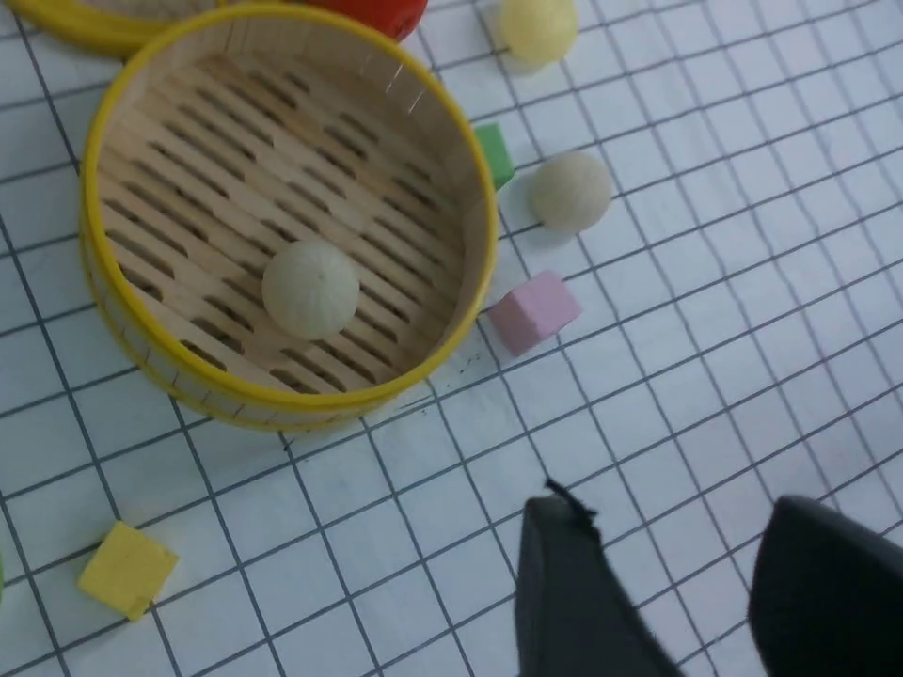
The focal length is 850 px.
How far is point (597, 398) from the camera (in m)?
0.545
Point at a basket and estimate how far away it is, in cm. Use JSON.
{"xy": [150, 358], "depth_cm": 43.3}
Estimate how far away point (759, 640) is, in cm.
11.2
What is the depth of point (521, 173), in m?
0.580
